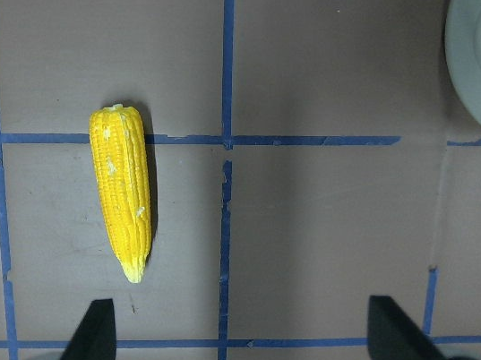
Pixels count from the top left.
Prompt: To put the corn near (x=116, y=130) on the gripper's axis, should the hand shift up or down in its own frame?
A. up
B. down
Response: A. up

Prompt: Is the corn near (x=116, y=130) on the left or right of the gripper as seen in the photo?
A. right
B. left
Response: B. left

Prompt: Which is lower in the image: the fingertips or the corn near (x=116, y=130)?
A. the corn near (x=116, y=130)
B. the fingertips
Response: B. the fingertips

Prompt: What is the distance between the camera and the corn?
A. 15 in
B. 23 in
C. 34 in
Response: A. 15 in

